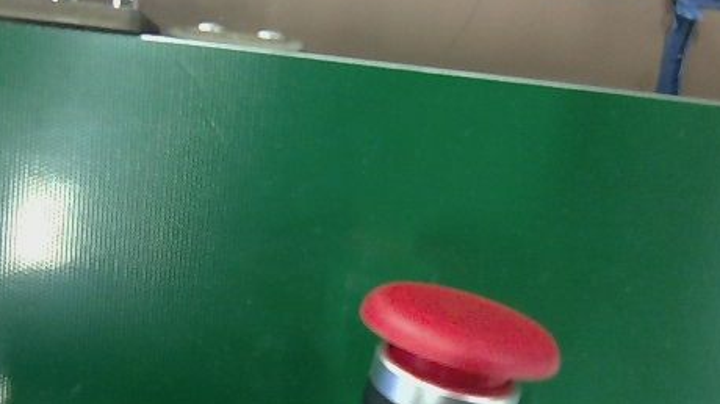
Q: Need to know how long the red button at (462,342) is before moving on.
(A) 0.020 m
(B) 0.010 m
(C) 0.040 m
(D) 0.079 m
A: (C)
